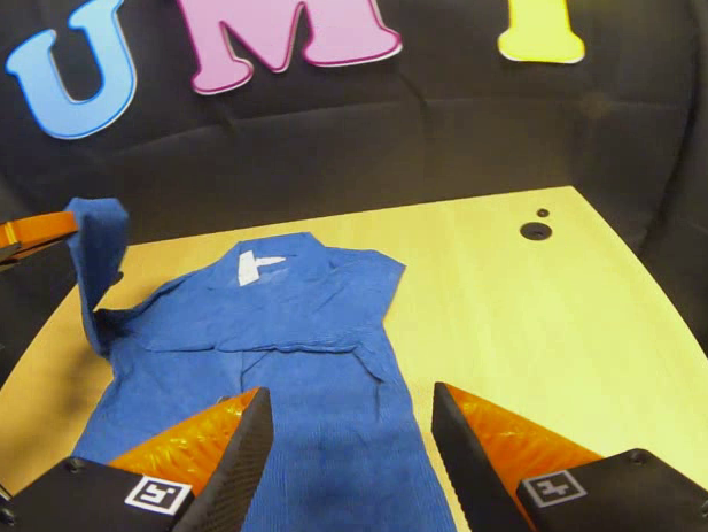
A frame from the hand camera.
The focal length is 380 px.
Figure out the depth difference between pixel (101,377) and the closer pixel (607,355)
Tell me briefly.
About 0.123 m.

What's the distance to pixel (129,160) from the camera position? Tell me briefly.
0.622 m, roughly.

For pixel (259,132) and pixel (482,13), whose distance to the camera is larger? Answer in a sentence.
Pixel (259,132) is further away.

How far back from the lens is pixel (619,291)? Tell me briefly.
0.408 m or so.

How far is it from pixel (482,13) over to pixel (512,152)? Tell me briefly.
Just about 0.284 m.

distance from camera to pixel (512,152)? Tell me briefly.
Estimated at 0.581 m.

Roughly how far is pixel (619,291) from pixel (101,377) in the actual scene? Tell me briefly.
Close to 0.785 m.

